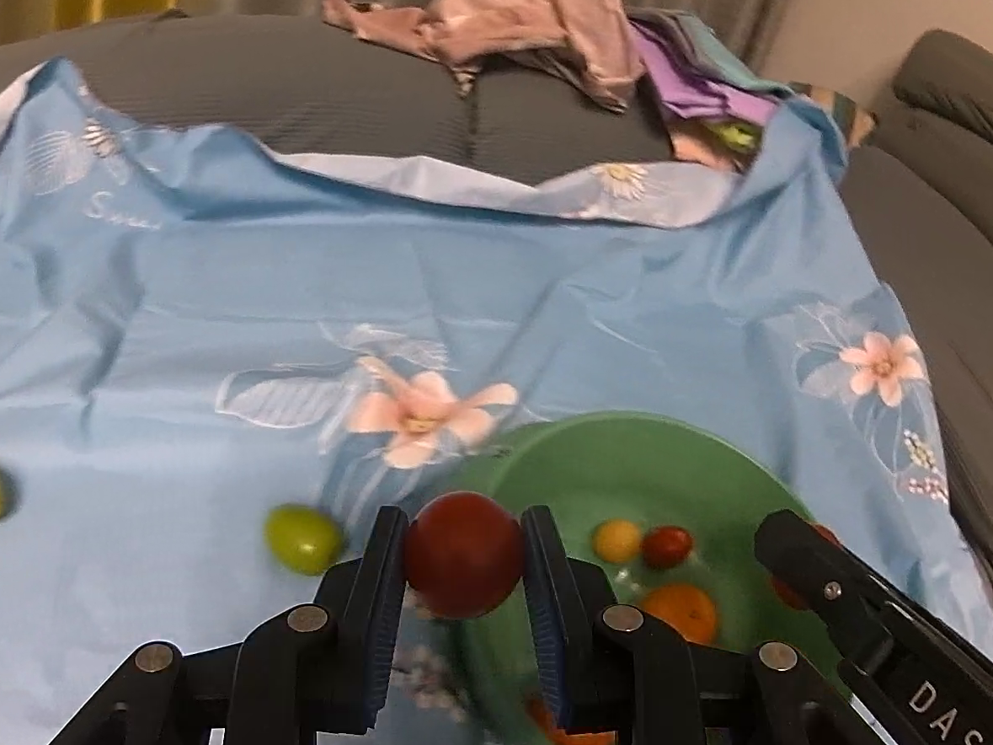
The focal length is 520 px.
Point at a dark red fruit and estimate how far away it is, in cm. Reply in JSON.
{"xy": [463, 566], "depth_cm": 10.8}
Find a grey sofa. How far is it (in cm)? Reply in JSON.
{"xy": [303, 63], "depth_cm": 45.8}
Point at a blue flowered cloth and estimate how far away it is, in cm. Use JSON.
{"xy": [303, 282], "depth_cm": 41.8}
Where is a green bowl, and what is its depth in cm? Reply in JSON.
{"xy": [556, 459], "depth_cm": 25.8}
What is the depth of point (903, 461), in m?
0.414
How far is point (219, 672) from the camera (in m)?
0.068
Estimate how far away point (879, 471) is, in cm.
41.5
